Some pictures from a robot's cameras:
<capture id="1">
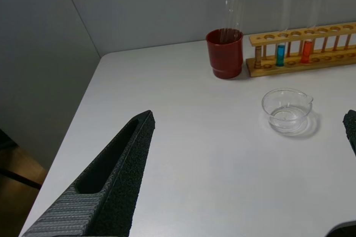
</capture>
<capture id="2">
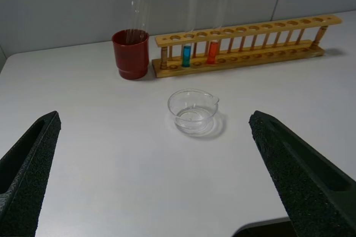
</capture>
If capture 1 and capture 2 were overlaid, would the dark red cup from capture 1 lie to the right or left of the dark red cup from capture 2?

right

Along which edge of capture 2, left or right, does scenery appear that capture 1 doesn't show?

right

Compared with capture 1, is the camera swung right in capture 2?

yes

